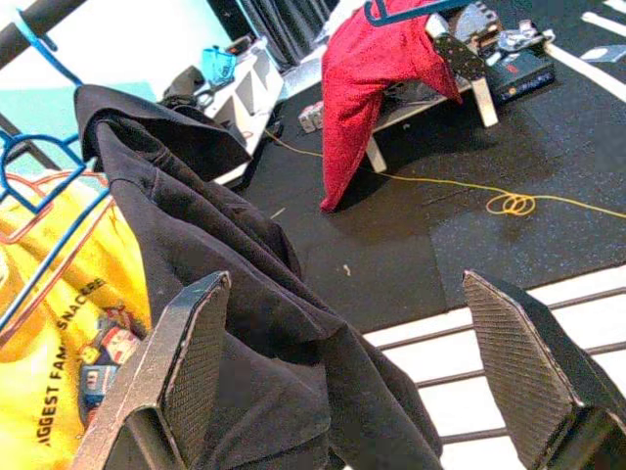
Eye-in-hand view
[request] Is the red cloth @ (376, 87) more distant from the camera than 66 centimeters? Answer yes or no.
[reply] yes
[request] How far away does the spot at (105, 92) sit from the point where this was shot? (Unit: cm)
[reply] around 28.9 centimeters
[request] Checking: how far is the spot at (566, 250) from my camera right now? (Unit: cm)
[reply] around 97.6 centimeters
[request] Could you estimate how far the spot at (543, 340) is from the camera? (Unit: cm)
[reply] around 7.9 centimeters
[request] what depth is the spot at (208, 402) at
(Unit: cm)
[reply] around 9.0 centimeters
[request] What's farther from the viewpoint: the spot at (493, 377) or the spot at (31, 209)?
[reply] the spot at (31, 209)
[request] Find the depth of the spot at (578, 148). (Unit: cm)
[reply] around 119.1 centimeters
